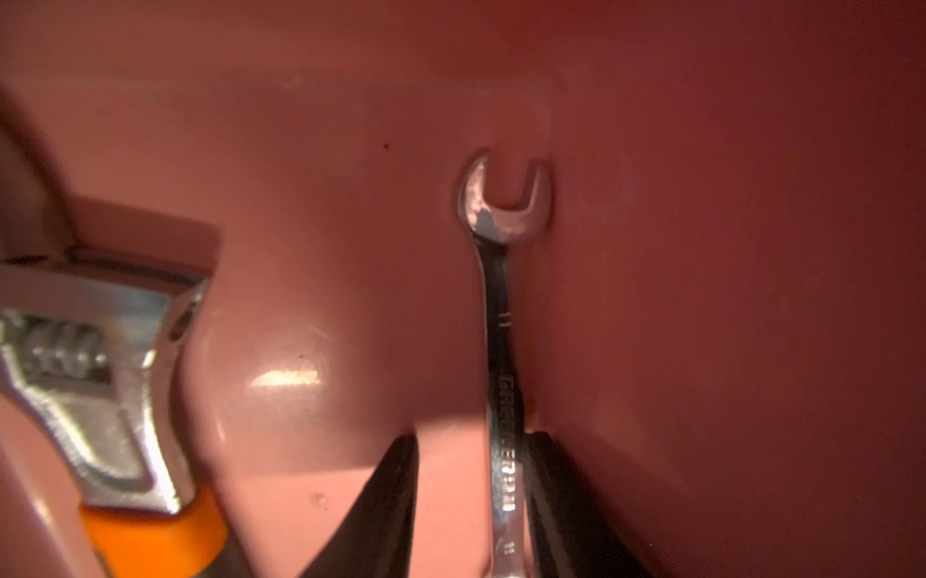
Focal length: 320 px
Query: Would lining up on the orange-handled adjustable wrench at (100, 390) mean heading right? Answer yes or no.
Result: no
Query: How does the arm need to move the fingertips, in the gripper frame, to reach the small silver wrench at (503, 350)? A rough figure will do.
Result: 1 cm right, then 3 cm up, then 1 cm forward
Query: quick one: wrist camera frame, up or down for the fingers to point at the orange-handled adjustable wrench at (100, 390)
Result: up
